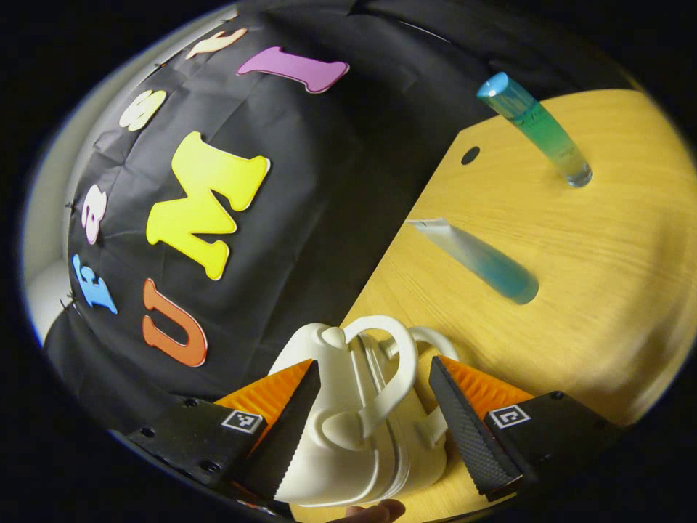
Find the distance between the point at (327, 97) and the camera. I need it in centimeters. around 41.9 centimeters
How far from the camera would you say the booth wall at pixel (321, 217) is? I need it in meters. around 0.500 meters
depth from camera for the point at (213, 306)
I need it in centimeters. around 53.2 centimeters
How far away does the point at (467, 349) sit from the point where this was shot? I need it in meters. around 0.209 meters
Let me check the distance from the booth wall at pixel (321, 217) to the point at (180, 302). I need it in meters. around 0.481 meters
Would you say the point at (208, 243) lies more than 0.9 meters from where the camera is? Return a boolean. false
